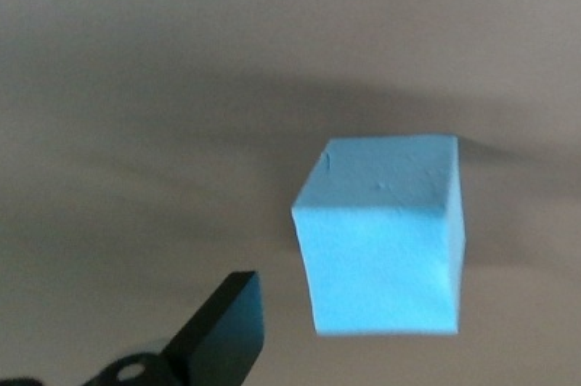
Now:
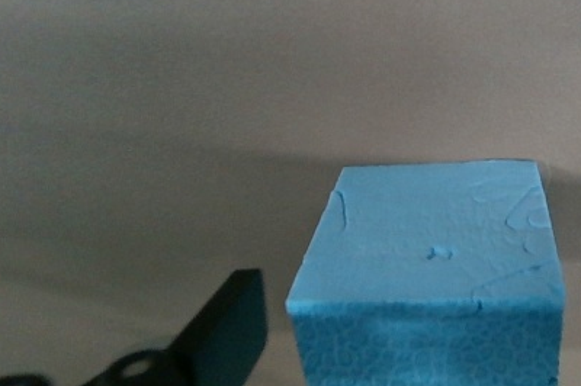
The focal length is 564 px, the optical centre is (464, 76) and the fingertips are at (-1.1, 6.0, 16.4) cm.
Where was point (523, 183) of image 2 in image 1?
[442, 148]
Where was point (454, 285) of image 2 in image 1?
[386, 202]
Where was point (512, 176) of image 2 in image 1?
[436, 144]
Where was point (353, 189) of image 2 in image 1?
[336, 152]
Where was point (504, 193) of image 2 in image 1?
[429, 154]
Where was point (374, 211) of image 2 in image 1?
[347, 164]
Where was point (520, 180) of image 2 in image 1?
[441, 147]
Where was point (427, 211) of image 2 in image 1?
[379, 164]
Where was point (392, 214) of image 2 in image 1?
[357, 165]
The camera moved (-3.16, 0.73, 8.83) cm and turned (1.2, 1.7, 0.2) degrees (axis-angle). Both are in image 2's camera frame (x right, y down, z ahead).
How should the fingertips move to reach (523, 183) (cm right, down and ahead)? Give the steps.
Match in image 1: (442, 148)
Lens distortion: small
Without the rotation = (442, 148) rotated by (-1.2, -1.7, -0.2) degrees = (425, 160)
Parallax in x = 425 − 523 = -98 px
Pixels from centre = 425 − 464 = -39 px
Depth = (focal length × move right − pixels from centre × move ahead) ÷ parallax = (564 × (-3.16) − (-39) × 8.83) ÷ (-98) = (-1782.24 − (-344.37)) ÷ (-98) = -1437.87 ÷ (-98) = 14.7 cm
Right of the camera = (x − centre x) × depth ÷ focal length = (523 − 464) × 14.7 ÷ 564 = 1.5 cm
Down from the camera = (y − centre y) × depth ÷ focal length = (183 − 76) × 14.7 ÷ 564 = 2.8 cm
Offset = (right, down, depth) − fingertips = (1.5, 2.8, 14.7) − (-1.1, 6.0, 16.4) = (2.6, -3.2, -1.7) cm
Would closing now pinch that exact spot? no
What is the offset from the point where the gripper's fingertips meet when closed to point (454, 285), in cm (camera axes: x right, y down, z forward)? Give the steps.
Match in image 1: (386, 202)
Lens distortion: small
Without the rotation = (386, 202) rotated by (-1.2, -1.7, -0.2) degrees = (369, 215)
Parallax in x = 369 − 454 = -85 px
Pixels from centre = 369 − 464 = -95 px
Depth = (focal length × move right − pixels from centre × move ahead) ÷ parallax = (564 × (-3.16) − (-95) × 8.83) ÷ (-85) = (-1782.24 − (-838.85)) ÷ (-85) = -943.39 ÷ (-85) = 11.1 cm
Right of the camera = (x − centre x) × depth ÷ focal length = (454 − 464) × 11.1 ÷ 564 = -0.2 cm
Down from the camera = (y − centre y) × depth ÷ focal length = (285 − 76) × 11.1 ÷ 564 = 4.1 cm
Offset = (right, down, depth) − fingertips = (-0.2, 4.1, 11.1) − (-1.1, 6.0, 16.4) = (0.9, -1.9, -5.3) cm
Would closing now pinch that exact spot? no
